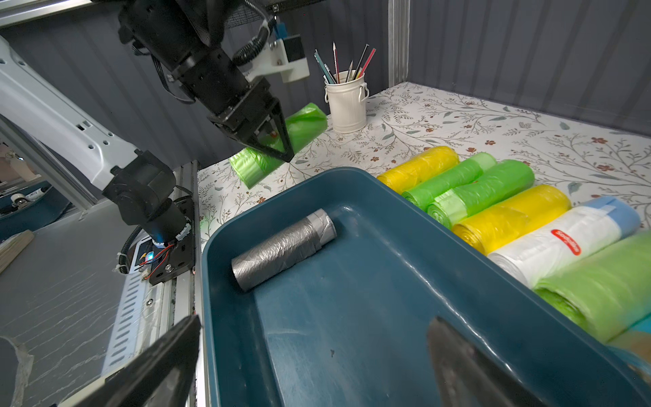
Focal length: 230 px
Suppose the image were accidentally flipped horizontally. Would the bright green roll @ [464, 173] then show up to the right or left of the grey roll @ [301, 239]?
Left
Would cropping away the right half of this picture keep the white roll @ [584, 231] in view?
No
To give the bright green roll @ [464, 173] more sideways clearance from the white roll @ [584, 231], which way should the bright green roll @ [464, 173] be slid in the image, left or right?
Left
